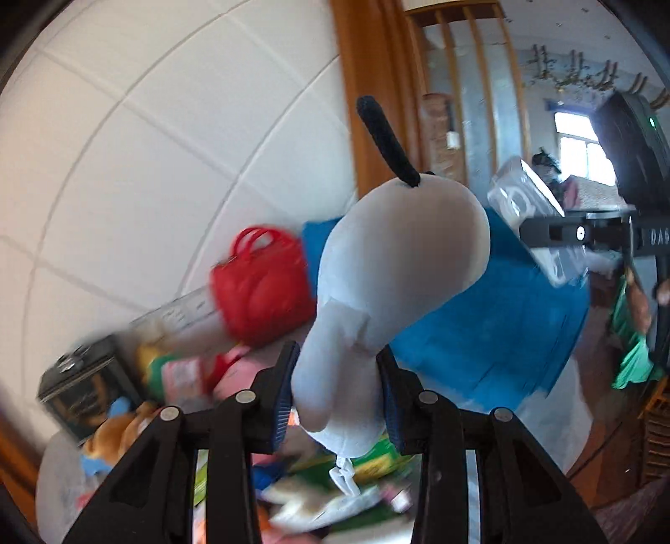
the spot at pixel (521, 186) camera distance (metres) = 0.10
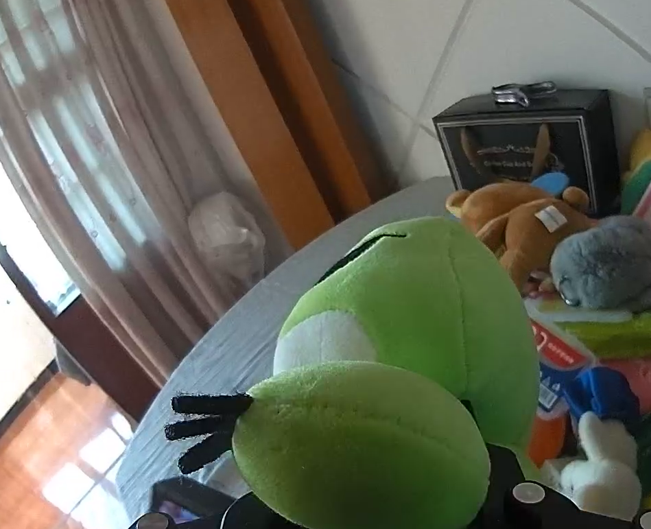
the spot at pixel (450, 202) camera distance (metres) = 0.50
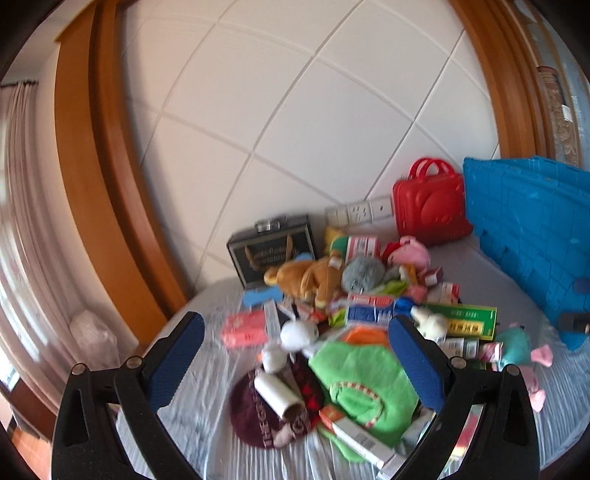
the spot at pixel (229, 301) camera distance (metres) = 0.73
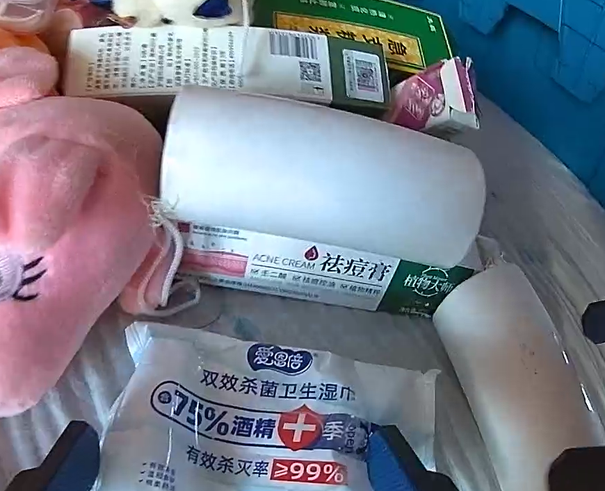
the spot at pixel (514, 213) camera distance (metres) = 0.26
